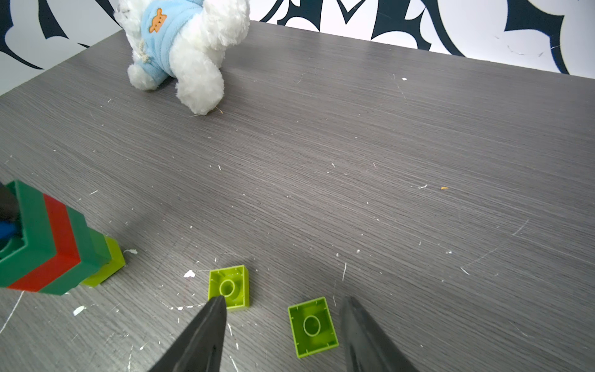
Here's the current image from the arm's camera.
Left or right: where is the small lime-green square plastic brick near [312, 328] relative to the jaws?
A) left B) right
B
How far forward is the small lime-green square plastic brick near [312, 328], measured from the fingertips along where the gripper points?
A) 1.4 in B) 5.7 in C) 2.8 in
A
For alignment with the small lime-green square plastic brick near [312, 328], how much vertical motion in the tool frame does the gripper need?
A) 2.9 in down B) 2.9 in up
A
